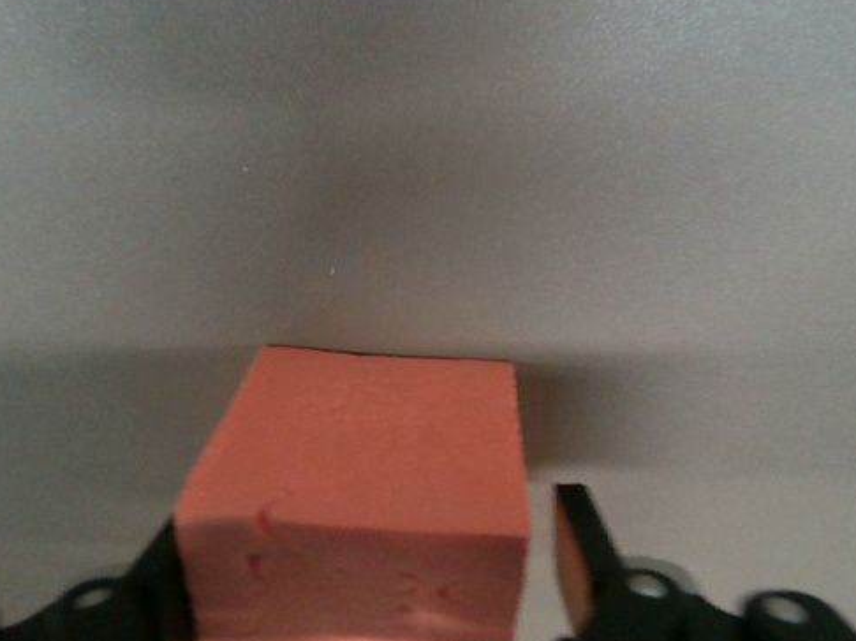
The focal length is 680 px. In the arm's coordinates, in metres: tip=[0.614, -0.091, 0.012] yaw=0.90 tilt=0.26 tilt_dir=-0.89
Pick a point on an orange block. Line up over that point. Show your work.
Orange block: pixel (351, 518)
Going straight down, the gripper lands at: (391, 509)
Offset right in the image ≈ -0.003 m
Offset up in the image ≈ 0.028 m
Image right, in the arm's axes = (cos(yaw), sin(yaw)) = (cos(0.90), sin(0.90)) = (0.622, 0.783)
Image up, in the arm's axes = (-sin(yaw), cos(yaw)) = (-0.783, 0.622)
Move = offset right × image right + offset up × image up = -0.003 × (0.622, 0.783) + 0.028 × (-0.783, 0.622) = (-0.024, 0.015) m
Goal = tip + move = (0.614, -0.091) + (-0.024, 0.015) = (0.590, -0.076) m
Distance to move = √((-0.024)² + 0.015²) = 0.028 m
Already lined up (within 0.02 m)? 0.028 ≥ 0.02, so no
